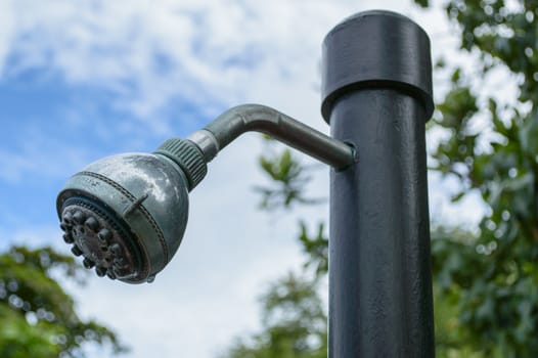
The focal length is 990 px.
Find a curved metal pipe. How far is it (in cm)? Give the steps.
Location: (272, 129)
Endpoints: (192, 133), (354, 149)
Apparent size = √((354 - 192)² + (149 - 133)²) = 163 px
Actual size ≈ 13.8 cm
Distance = focal length × actual size / apparent size = 990 × 13.8 / 163 = 83.8 cm
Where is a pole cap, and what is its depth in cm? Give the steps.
Location: (376, 58)
Endpoints: (322, 61), (430, 55)
Apparent size = √((430 - 322)² + (61 - 55)²) = 108 px
Actual size ≈ 9.6 cm
Distance = focal length × actual size / apparent size = 990 × 9.6 / 108 = 88.0 cm
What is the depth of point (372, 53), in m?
0.879
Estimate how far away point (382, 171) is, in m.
0.845
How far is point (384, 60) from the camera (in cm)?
87.6
